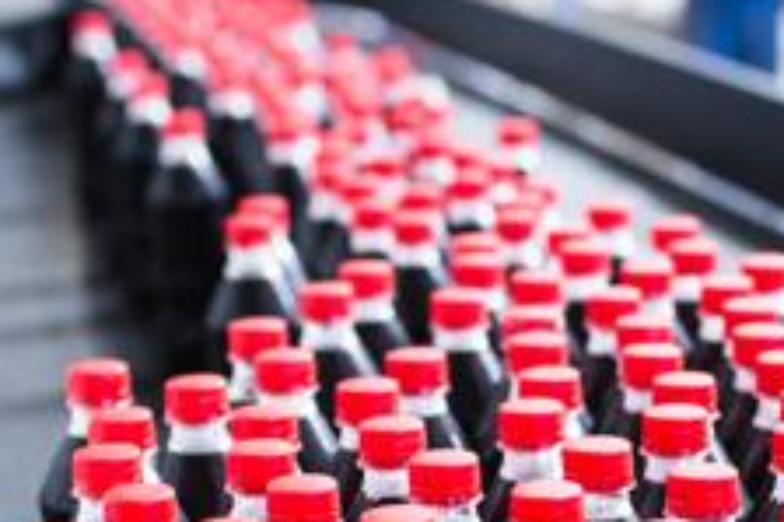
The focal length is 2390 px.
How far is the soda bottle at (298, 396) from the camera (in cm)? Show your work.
Edges: (277, 348), (312, 471)
True size ≈ 8.8 cm
Size in the image = √((312 - 277)² + (471 - 348)²) = 128 px
Distance from the camera = focal length × true size / size in the image = 2390 × 8.8 / 128 = 164.3 cm
